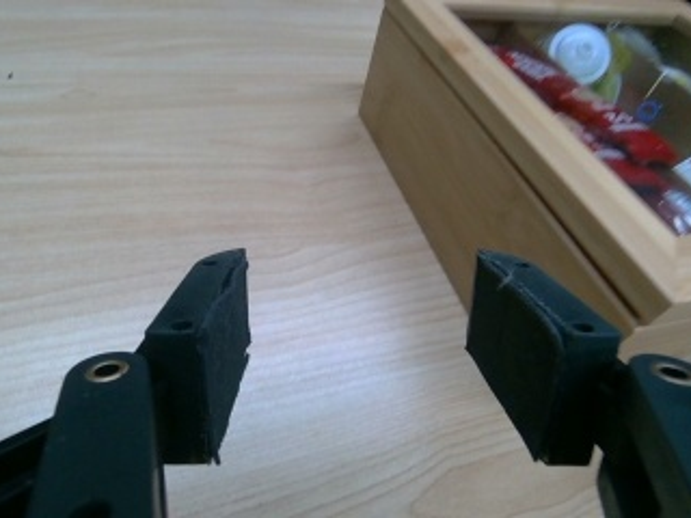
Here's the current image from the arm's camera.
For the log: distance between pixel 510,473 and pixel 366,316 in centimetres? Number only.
8.8

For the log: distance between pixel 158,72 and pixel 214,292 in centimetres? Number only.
30.2

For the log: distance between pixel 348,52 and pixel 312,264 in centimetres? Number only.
23.5

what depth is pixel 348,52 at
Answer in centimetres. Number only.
39.3

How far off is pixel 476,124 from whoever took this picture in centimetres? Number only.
21.4

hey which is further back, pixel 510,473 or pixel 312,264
pixel 312,264

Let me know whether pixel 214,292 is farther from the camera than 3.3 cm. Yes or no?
yes

